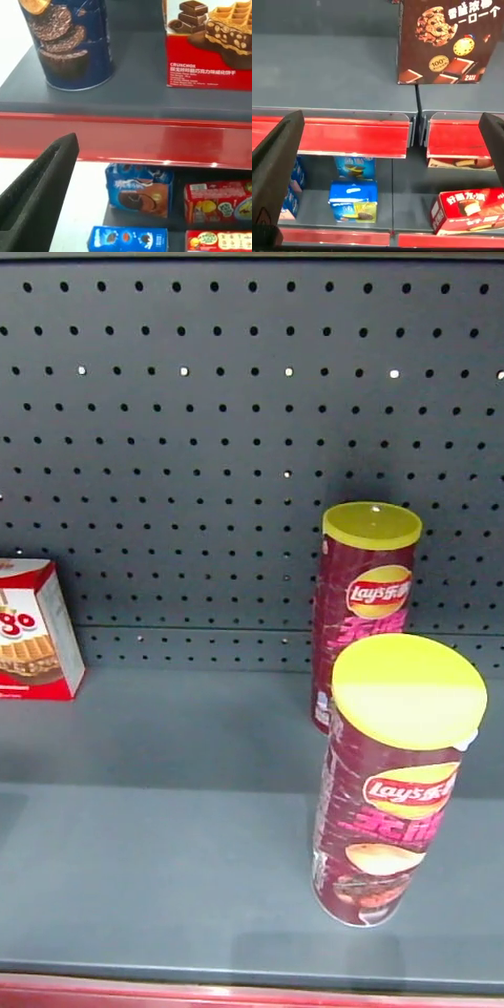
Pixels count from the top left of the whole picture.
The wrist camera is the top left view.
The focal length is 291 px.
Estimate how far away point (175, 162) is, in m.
0.256
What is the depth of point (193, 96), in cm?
25.4
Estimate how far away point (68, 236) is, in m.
1.160
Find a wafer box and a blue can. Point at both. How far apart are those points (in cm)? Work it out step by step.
Wafer box: pixel (234, 44), depth ≈ 22.8 cm
Blue can: pixel (71, 44), depth ≈ 23.4 cm
Offset across the image ≈ 13.1 cm
Depth offset = 23.4 − 22.8 = 0.6 cm
Total distance = √(offset across the image² + depth offset²) = √(13.1² + 0.6²) = 13.1 cm
